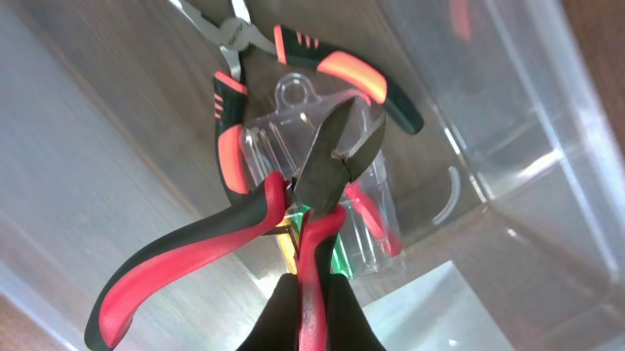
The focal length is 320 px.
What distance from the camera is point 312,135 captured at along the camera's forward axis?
18.6 cm

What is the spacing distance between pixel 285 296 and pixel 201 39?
0.154 metres

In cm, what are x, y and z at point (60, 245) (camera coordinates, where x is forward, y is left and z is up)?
(21.7, 17.2, -4.9)

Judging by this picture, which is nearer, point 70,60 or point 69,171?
point 70,60

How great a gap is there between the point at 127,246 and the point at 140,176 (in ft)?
0.173

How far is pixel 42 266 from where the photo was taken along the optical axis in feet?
0.729

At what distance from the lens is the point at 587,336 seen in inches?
4.55

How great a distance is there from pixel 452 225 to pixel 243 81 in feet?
0.516

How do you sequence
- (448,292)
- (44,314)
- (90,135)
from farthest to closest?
(44,314), (90,135), (448,292)

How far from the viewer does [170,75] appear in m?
0.182

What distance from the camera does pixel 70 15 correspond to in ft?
0.568

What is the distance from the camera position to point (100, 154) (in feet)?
0.645

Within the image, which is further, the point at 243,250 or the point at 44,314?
the point at 44,314

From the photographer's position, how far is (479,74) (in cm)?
17.7

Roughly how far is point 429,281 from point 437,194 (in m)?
0.053

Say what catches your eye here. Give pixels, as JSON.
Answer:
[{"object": "cutters", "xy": [210, 255]}]

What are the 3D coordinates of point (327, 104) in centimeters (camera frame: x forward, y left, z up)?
(18.1, -1.0, 4.0)

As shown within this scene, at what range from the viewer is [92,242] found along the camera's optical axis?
21.5cm
